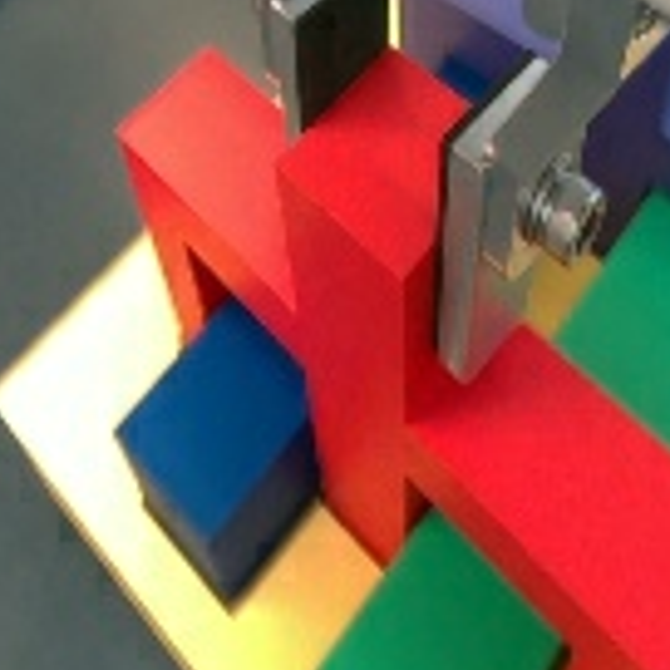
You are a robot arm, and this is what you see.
Judging by eye, the spot at (337, 401) is 172mm from the camera.
Relative to the camera, the spot at (199, 652) sits at a depth of 193mm.
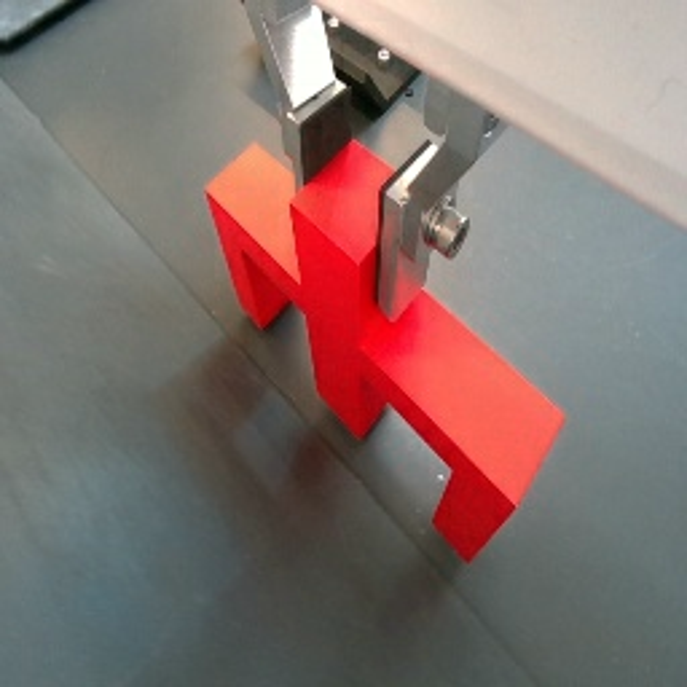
Judging by eye, the spot at (122, 135) is 305mm from the camera.
Relative to the camera, the spot at (71, 446) sits at a depth of 133mm.
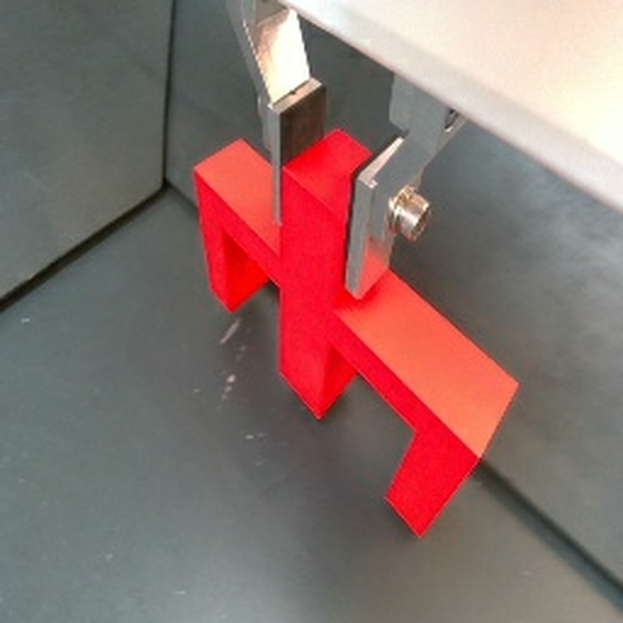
Judging by eye, the spot at (210, 358) is 229mm from the camera.
Relative to the camera, the spot at (497, 412) sits at a depth of 136mm.
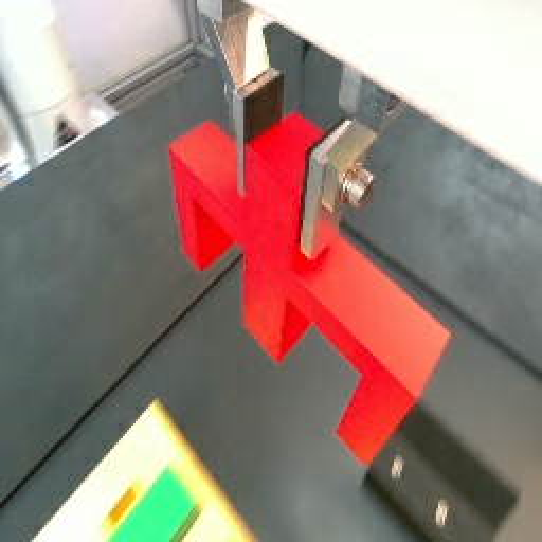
Judging by eye, the spot at (197, 280) is 473mm from the camera.
Relative to the camera, the spot at (399, 293) sits at a depth of 150mm.
